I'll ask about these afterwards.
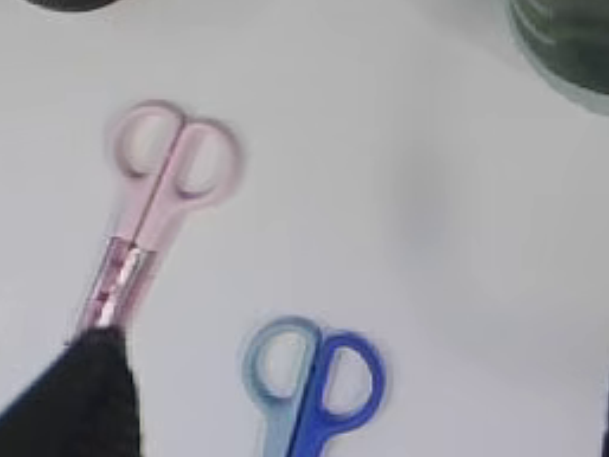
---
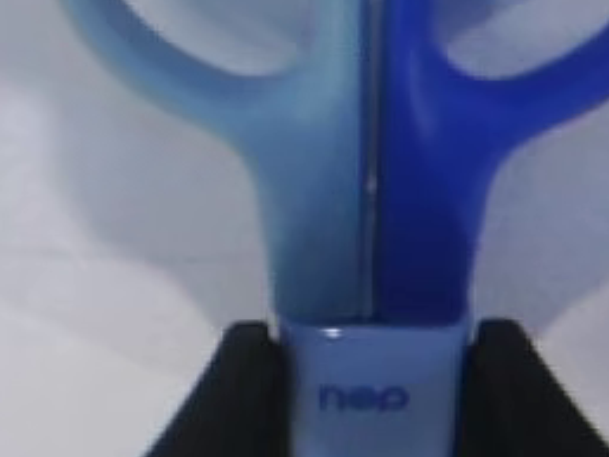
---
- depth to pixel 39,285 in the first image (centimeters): 47.2
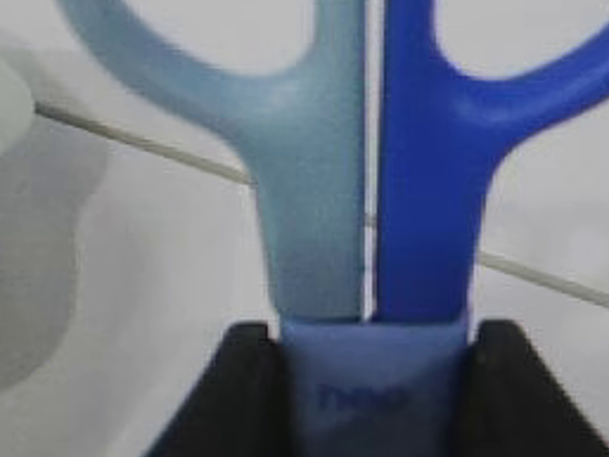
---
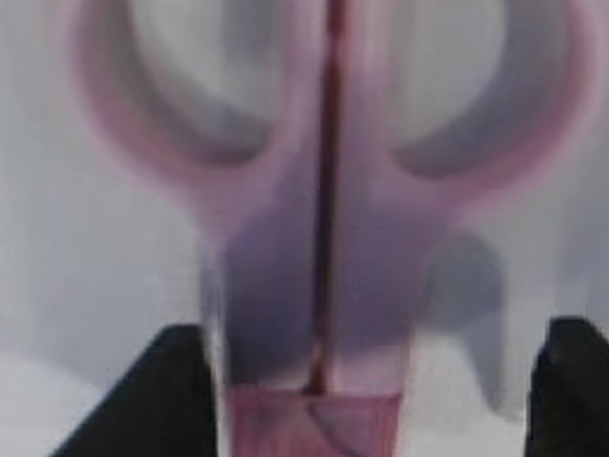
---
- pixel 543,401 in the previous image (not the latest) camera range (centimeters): 9.9
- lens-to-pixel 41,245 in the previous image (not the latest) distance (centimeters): 36.5
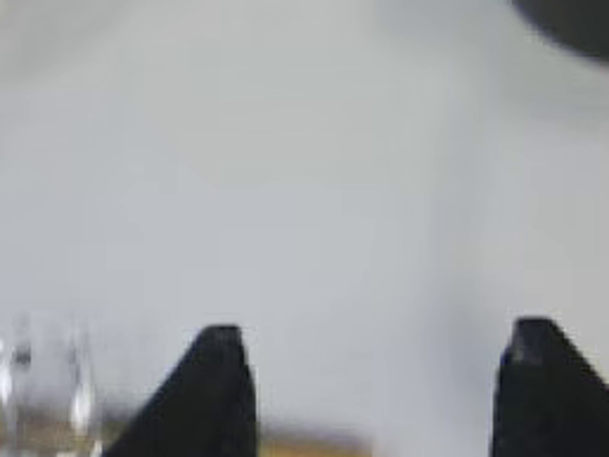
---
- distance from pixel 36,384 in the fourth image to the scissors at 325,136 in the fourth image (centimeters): 4.3
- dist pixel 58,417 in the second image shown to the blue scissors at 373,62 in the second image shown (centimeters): 5.6
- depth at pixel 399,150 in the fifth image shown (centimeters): 31.5
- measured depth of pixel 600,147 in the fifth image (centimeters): 29.9
